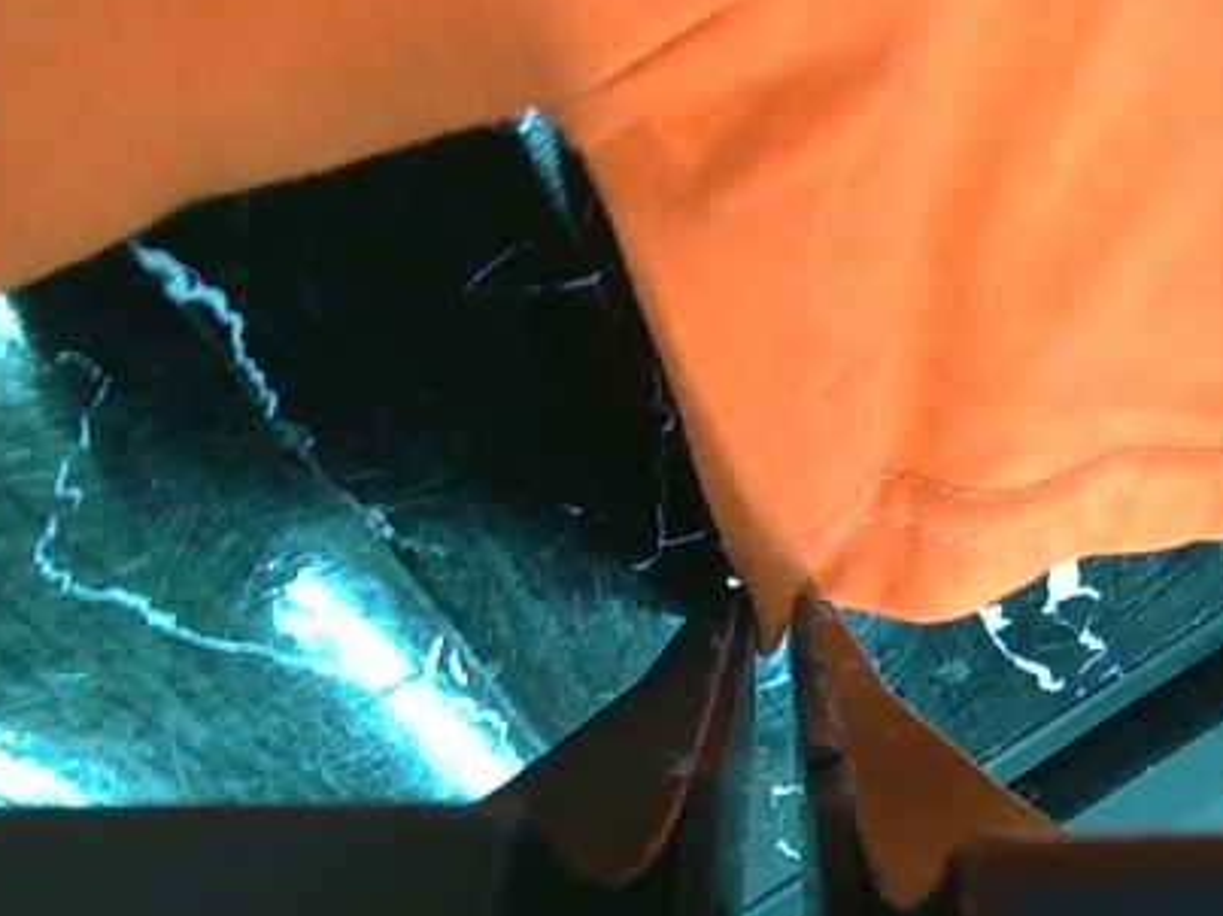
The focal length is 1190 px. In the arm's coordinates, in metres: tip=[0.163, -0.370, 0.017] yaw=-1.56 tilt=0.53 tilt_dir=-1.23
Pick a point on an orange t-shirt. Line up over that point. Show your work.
Orange t-shirt: pixel (1087, 183)
Going straight down, the gripper lands at: (771, 617)
Offset right in the picture ≈ 0.041 m
Offset up in the picture ≈ 0.051 m
Picture right, in the arm's axes = (cos(yaw), sin(yaw)) = (cos(-1.56), sin(-1.56)) = (0.011, -1.000)
Picture up, in the arm's axes = (-sin(yaw), cos(yaw)) = (1.000, 0.011)
Move = offset right * picture right + offset up * picture up = 0.041 * (0.011, -1.000) + 0.051 * (1.000, 0.011) = (0.051, -0.040) m
Target = tip + move = (0.163, -0.370) + (0.051, -0.040) = (0.214, -0.410) m
Distance to move = sqrt(0.051^2 + (-0.040)^2) = 0.065 m
Already lined up (within 0.02 m)? 0.065 >= 0.02, so no
